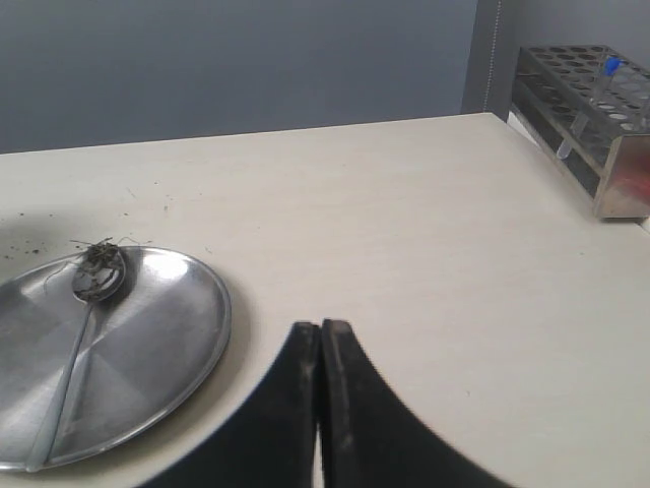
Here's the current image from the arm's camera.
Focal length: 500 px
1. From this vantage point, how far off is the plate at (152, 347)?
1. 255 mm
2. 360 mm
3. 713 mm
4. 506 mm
2.
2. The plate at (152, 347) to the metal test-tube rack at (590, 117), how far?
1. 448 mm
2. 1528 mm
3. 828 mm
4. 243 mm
1.
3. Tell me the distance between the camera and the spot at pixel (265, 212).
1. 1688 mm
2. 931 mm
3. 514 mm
3.
